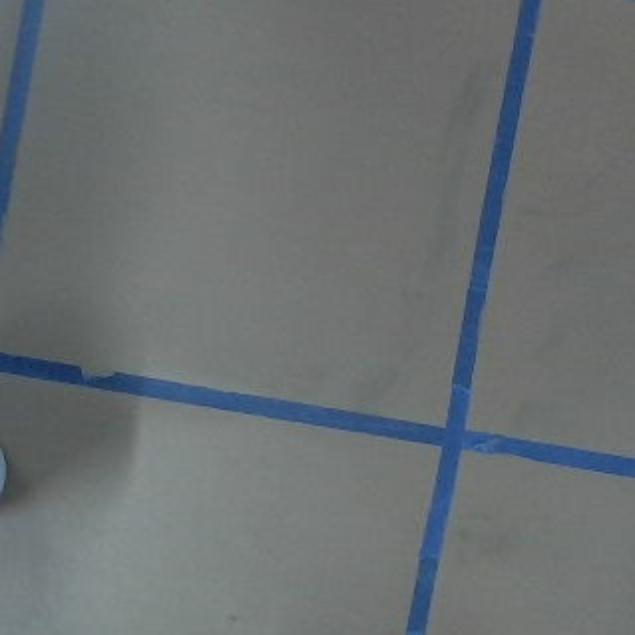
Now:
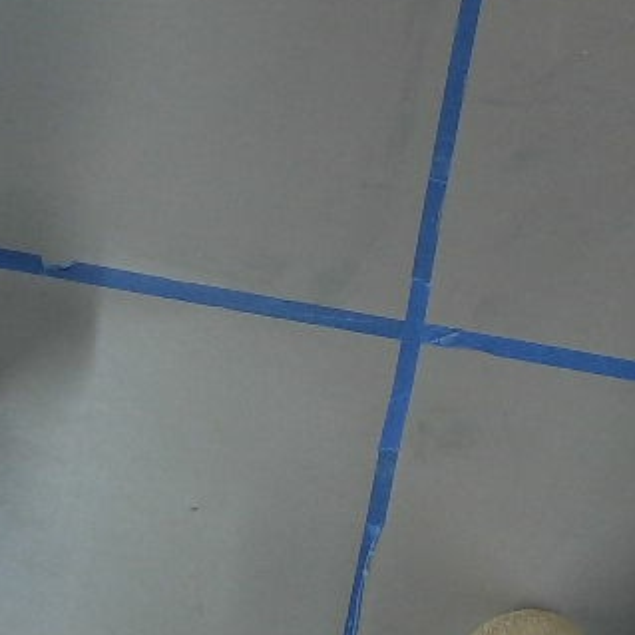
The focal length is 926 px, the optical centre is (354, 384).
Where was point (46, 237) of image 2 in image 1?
[86, 348]
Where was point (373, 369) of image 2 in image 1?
[414, 476]
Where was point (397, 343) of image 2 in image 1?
[438, 450]
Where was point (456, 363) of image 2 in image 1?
[497, 469]
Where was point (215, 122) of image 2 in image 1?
[256, 233]
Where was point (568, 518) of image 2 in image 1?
[610, 624]
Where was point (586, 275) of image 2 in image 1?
[625, 381]
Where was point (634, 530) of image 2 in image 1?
out of view
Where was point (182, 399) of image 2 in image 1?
[221, 508]
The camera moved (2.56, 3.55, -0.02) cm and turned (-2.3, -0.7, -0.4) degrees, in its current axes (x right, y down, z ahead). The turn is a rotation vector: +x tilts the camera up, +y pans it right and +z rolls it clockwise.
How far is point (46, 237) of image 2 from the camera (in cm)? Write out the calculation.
Same point in image 1: (86, 348)
Lens distortion: small
With the camera's turn undone = (86, 348) rotated by (2.3, 0.7, 0.4) degrees = (98, 309)
Parallax in y = 309 − 237 = 72 px
Pixels from centre = 309 − 384 = -75 px
Depth = (focal length × move down − pixels from centre × move ahead) / parallax = (926 × 3.55 − (-75) × (-0.02)) / 72 = (3287.3 − 1.5) / 72 = 3285.8 / 72 = 45.6 cm
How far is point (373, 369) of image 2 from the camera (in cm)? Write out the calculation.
Same point in image 1: (414, 476)
Lens distortion: small
With the camera's turn undone = (414, 476) rotated by (2.3, 0.7, 0.4) degrees = (425, 439)
Parallax in y = 439 − 369 = 70 px
Pixels from centre = 439 − 384 = 55 px
Depth = (focal length × move down − pixels from centre × move ahead) / parallax = (926 × 3.55 − 55 × (-0.02)) / 70 = (3287.3 − (-1.1)) / 70 = 3288.4 / 70 = 47.0 cm
